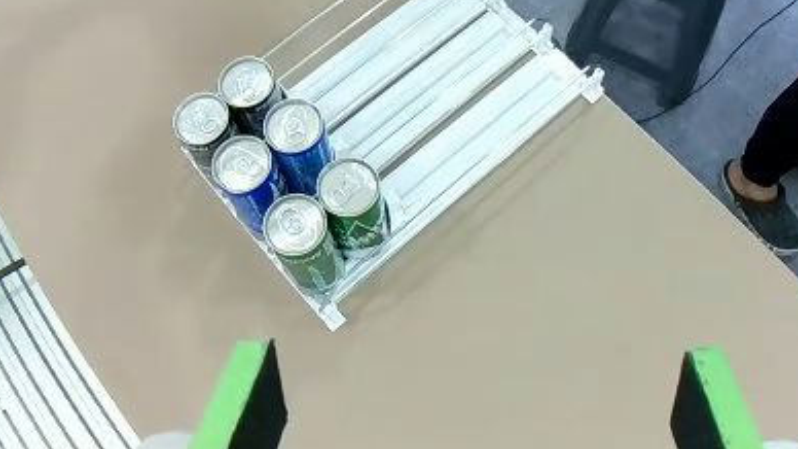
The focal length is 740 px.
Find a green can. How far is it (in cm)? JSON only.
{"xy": [350, 198], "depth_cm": 58.9}
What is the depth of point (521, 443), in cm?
64.6
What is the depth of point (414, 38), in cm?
81.3
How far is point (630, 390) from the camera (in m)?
0.67
